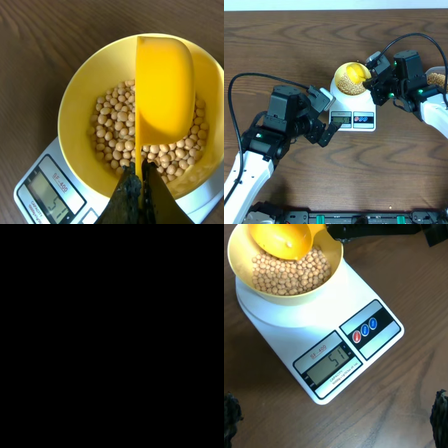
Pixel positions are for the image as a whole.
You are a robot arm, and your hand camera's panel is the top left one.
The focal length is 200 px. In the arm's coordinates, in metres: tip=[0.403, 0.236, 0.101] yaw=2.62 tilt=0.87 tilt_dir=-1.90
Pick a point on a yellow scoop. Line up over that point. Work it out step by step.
Yellow scoop: at (164, 88)
Spot straight below the gripper: (159, 193)
Offset right in the picture ~ 0.017 m
Offset up in the picture ~ 0.040 m
Picture right, in the arm's axes = (cos(yaw), sin(yaw)) = (cos(2.62), sin(2.62)) = (-0.867, 0.498)
Picture up, in the arm's axes = (-sin(yaw), cos(yaw)) = (-0.498, -0.867)
Move = offset right * picture right + offset up * picture up = 0.017 * (-0.867, 0.498) + 0.040 * (-0.498, -0.867) = (-0.035, -0.026) m
Target = tip + move = (0.403, 0.236) + (-0.035, -0.026) = (0.368, 0.210) m
Distance to move = sqrt((-0.035)**2 + (-0.026)**2) = 0.044 m
Lined up already (within 0.02 m)? 0.044 >= 0.02, so no
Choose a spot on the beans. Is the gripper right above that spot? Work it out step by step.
Beans: at (114, 133)
Spot straight below the gripper: (159, 193)
Offset right in the picture ~ -0.029 m
Offset up in the picture ~ 0.044 m
Picture right, in the arm's axes = (cos(yaw), sin(yaw)) = (cos(2.62), sin(2.62)) = (-0.867, 0.498)
Picture up, in the arm's axes = (-sin(yaw), cos(yaw)) = (-0.498, -0.867)
Move = offset right * picture right + offset up * picture up = -0.029 * (-0.867, 0.498) + 0.044 * (-0.498, -0.867) = (0.003, -0.053) m
Target = tip + move = (0.403, 0.236) + (0.003, -0.053) = (0.406, 0.183) m
Distance to move = sqrt(0.003**2 + (-0.053)**2) = 0.053 m
Lined up (within 0.02 m)? 0.053 >= 0.02, so no
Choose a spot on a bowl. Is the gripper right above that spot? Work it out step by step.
Bowl: at (77, 112)
Spot straight below the gripper: (159, 193)
Offset right in the picture ~ -0.055 m
Offset up in the picture ~ 0.058 m
Picture right, in the arm's axes = (cos(yaw), sin(yaw)) = (cos(2.62), sin(2.62)) = (-0.867, 0.498)
Picture up, in the arm's axes = (-sin(yaw), cos(yaw)) = (-0.498, -0.867)
Move = offset right * picture right + offset up * picture up = -0.055 * (-0.867, 0.498) + 0.058 * (-0.498, -0.867) = (0.019, -0.078) m
Target = tip + move = (0.403, 0.236) + (0.019, -0.078) = (0.422, 0.158) m
Distance to move = sqrt(0.019**2 + (-0.078)**2) = 0.080 m
Lined up (within 0.02 m)? 0.080 >= 0.02, so no
